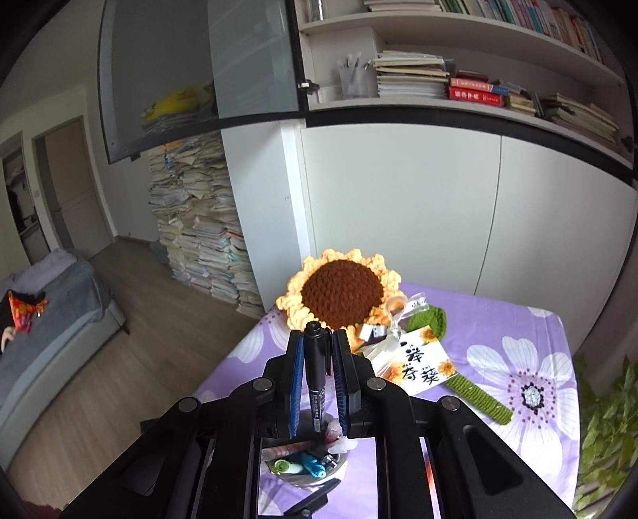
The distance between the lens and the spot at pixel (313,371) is 0.115 m.
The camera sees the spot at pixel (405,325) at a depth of 0.344 m.
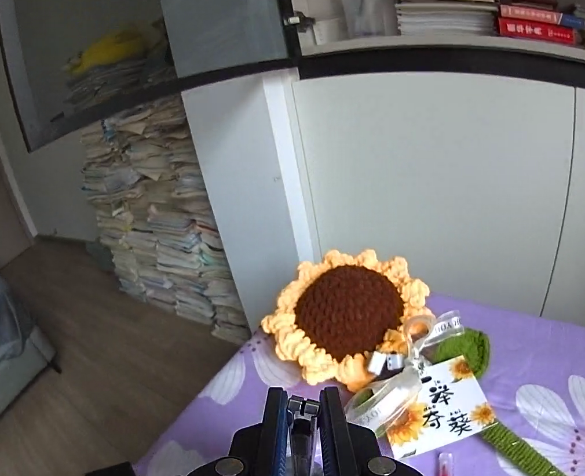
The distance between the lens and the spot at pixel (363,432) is 0.085 m.
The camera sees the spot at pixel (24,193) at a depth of 2.864 m.
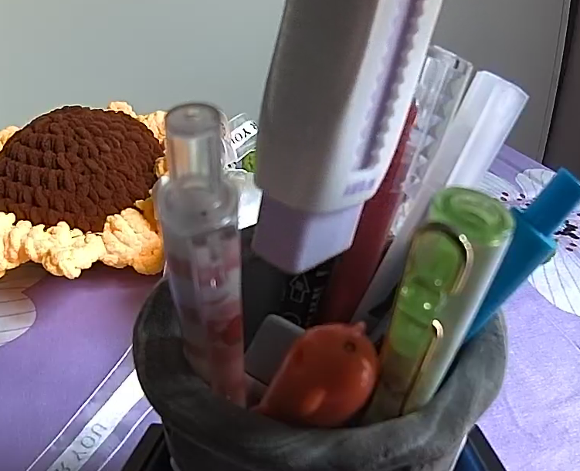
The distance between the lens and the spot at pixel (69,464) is 0.156 m.
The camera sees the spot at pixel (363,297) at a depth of 0.090 m.
